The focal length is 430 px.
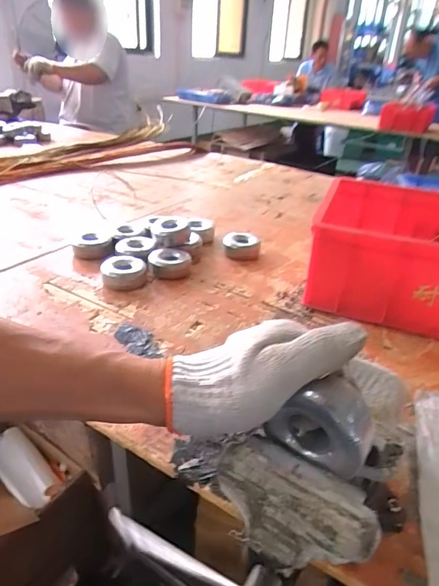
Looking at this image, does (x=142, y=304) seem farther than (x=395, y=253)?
Yes

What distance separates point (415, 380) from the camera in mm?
549

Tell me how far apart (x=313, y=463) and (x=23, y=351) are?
20.5cm

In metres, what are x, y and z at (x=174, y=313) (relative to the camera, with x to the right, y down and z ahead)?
(-0.070, 0.033, 0.666)

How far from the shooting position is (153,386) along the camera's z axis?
28.1 centimetres

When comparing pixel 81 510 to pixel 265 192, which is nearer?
pixel 81 510

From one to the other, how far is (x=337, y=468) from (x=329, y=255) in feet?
1.286

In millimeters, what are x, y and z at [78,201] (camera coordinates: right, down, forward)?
(-366, -237, 1104)

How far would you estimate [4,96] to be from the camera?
2100mm

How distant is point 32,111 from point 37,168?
948mm

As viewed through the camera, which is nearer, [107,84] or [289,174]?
[289,174]

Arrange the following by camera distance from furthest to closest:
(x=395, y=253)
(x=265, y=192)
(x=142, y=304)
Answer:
1. (x=265, y=192)
2. (x=142, y=304)
3. (x=395, y=253)

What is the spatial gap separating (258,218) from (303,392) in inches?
31.50

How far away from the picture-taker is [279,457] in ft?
0.946

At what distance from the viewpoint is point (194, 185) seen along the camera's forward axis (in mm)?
1237

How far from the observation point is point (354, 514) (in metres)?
0.257

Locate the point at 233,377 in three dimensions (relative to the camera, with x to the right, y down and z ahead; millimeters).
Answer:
(9, 53, 267)

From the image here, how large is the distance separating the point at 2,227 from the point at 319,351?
35.09 inches

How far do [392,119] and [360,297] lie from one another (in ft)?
7.393

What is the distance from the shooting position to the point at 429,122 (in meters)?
2.433

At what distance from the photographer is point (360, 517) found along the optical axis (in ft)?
0.836

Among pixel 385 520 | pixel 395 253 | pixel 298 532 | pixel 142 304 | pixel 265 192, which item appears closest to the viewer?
pixel 298 532

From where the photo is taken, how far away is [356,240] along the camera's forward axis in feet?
1.936
